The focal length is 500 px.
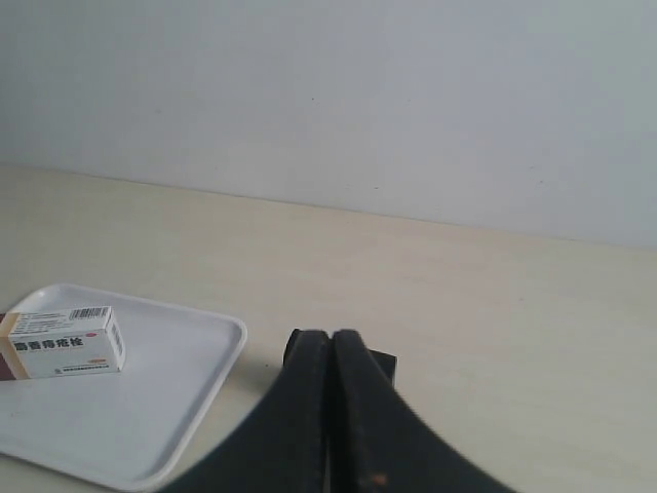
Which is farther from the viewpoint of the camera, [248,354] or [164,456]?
[248,354]

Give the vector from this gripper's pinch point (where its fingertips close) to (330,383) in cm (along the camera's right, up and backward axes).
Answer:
(-0.1, 0.3, 2.2)

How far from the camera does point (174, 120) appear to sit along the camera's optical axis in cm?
73.7

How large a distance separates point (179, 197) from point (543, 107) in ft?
1.717

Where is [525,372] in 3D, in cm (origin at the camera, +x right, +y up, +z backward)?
(19.1, -14.1, -49.3)

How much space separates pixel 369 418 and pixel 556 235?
2.223 feet

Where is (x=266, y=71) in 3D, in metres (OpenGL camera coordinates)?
(-0.078, 0.200, -0.656)

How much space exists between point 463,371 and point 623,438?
0.139 m

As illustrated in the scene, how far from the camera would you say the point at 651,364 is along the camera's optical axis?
0.503 meters

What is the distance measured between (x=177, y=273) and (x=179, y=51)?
29.3 cm

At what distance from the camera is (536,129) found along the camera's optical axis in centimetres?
61.0

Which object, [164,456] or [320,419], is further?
[164,456]

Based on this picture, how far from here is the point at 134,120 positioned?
0.754 meters

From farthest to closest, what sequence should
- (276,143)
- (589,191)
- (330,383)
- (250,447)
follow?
(276,143) → (589,191) → (330,383) → (250,447)

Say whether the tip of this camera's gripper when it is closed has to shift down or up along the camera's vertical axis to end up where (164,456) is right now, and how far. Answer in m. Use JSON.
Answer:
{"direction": "down", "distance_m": 0.154}

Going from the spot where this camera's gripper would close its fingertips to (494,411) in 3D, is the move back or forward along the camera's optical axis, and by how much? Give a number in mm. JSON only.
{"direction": "forward", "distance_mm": 335}

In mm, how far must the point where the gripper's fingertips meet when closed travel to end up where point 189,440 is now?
358

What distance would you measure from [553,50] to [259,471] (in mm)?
596

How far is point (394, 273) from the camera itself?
622mm

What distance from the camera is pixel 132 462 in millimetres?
412

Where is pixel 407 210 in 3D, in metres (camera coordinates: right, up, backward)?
(0.114, 0.023, -0.722)

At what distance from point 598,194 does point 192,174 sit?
569 mm

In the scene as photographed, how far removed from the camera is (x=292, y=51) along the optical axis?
63.1 centimetres

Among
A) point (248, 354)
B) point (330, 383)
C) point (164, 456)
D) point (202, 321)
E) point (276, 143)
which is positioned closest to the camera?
point (330, 383)

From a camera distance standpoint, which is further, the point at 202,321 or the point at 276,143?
the point at 276,143

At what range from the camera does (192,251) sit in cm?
66.1

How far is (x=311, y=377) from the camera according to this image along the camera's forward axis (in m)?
0.092
